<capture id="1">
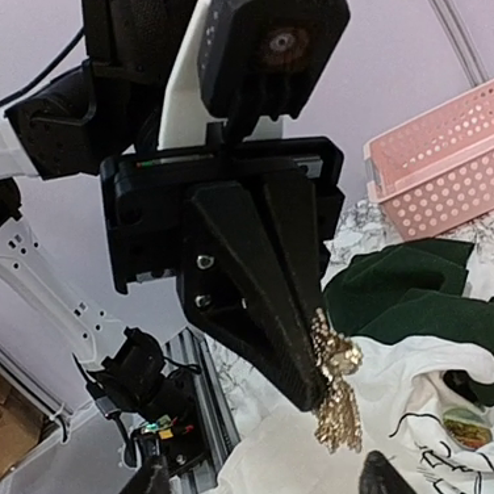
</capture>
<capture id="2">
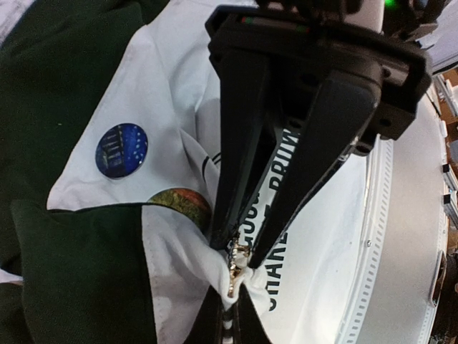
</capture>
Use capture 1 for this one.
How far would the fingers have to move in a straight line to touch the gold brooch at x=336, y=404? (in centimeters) 3.4 centimeters
